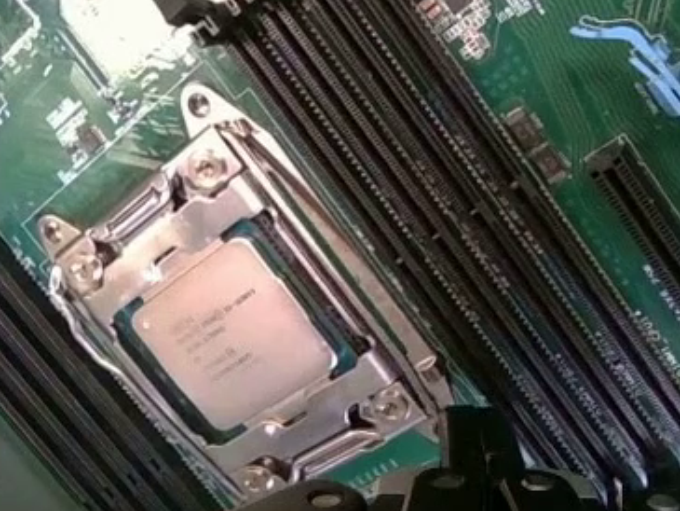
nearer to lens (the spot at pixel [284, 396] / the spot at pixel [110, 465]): The spot at pixel [284, 396]
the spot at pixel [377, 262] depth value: 16.9 centimeters
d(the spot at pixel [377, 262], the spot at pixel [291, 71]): 4.6 centimeters
